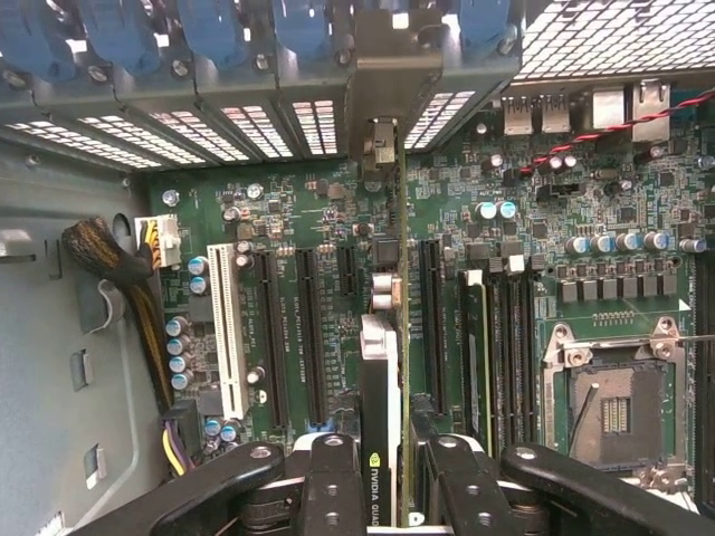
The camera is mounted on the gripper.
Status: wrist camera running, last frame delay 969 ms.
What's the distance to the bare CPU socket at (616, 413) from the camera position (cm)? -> Roughly 23.1 cm.
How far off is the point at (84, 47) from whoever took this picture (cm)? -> Roughly 10.5 cm.
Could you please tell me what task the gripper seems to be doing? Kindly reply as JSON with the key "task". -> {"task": "installing or removing a graphics card in a desktop computer"}
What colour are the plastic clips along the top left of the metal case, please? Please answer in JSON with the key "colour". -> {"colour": "blue"}
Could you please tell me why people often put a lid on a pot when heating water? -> A lid keeps the heat in, so the water boils sooner.
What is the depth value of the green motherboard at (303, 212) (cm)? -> Roughly 22.1 cm.
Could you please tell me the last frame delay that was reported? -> 969 ms
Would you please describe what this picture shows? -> The picture looks into an open computer case, where a black gripper is at an upright expansion card above a green circuit board with slots, cables and metal parts.
